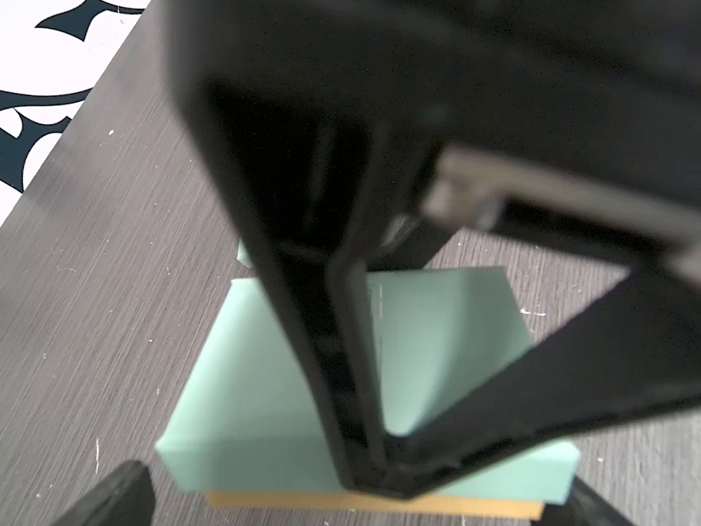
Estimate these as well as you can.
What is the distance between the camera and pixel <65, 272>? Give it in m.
0.405 meters, roughly.
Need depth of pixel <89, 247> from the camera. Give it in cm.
Around 40.8 centimeters.
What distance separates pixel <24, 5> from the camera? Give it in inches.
It's roughly 20.1 inches from the lens.
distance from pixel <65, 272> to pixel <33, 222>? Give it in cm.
About 12.5 centimeters, straight-line.
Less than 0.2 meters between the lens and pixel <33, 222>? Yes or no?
No
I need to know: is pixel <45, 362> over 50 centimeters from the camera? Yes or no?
No
